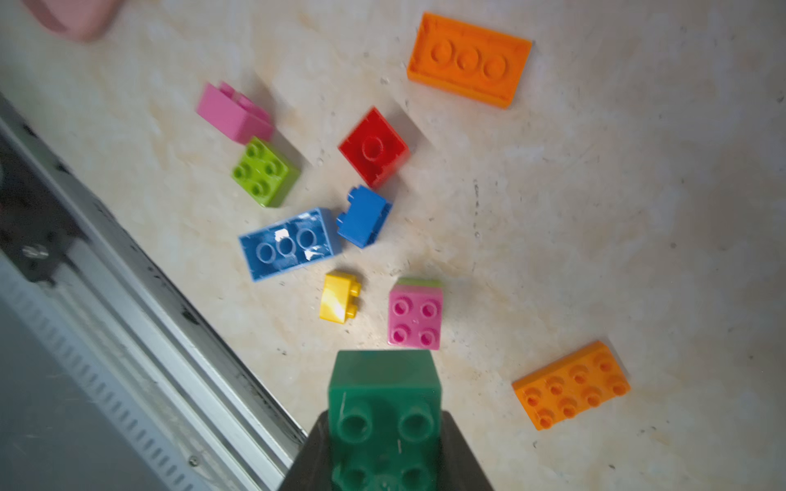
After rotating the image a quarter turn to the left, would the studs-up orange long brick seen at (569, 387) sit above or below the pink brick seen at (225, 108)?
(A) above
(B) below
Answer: (A)
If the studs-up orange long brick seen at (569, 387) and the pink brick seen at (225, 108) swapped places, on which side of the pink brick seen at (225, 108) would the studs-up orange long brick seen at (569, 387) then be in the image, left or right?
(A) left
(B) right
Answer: (A)
